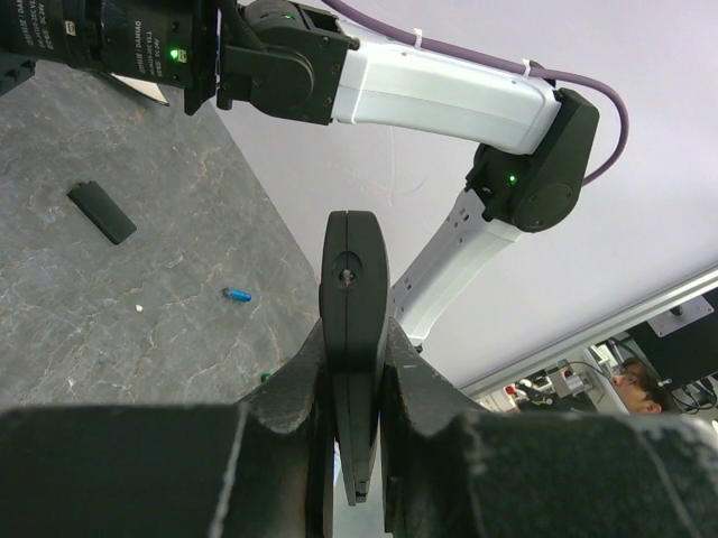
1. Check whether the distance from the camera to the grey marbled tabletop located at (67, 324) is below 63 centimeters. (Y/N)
Y
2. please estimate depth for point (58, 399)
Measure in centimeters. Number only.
27.3
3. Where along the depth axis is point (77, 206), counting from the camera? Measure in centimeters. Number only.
37.1
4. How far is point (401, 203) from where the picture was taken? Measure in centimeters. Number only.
83.4
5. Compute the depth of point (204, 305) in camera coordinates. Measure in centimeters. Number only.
46.4
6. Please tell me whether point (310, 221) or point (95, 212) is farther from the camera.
point (310, 221)
